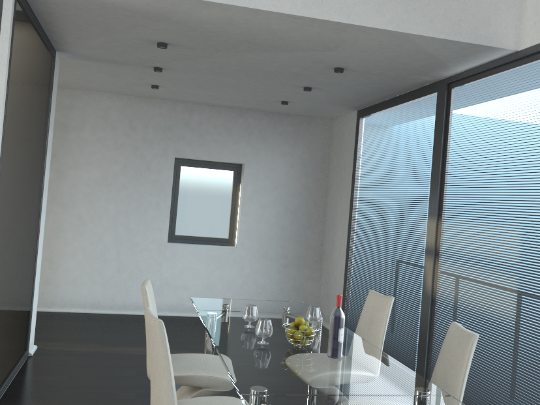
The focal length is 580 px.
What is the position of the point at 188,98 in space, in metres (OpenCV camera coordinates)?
(-0.99, -1.26, 7.03)

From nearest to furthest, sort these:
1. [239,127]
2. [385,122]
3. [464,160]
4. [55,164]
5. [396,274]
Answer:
[464,160], [396,274], [385,122], [55,164], [239,127]

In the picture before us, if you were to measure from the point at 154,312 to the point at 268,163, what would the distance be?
431 cm

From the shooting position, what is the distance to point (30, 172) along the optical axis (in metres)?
4.47

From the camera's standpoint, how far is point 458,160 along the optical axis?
181 inches

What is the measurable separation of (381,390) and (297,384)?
37 cm

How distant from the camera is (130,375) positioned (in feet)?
15.8

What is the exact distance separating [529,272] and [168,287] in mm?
4697

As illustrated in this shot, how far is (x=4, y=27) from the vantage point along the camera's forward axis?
3.36m

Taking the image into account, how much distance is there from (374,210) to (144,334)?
2.80m

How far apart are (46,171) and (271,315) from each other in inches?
101

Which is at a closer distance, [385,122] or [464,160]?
[464,160]

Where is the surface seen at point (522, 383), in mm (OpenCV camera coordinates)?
(1601, 1148, 3682)

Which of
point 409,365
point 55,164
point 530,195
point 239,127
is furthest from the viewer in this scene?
point 239,127

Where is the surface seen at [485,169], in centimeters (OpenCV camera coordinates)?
(160, -25, 429)

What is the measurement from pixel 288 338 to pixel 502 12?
2.62m

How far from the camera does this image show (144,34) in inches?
171

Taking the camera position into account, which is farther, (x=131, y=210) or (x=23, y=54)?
(x=131, y=210)

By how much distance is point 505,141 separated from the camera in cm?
408

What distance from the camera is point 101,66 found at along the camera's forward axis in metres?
5.61

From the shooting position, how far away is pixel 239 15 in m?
3.71

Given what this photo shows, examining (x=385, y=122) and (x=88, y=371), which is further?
(x=385, y=122)

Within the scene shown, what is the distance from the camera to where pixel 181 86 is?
627 centimetres
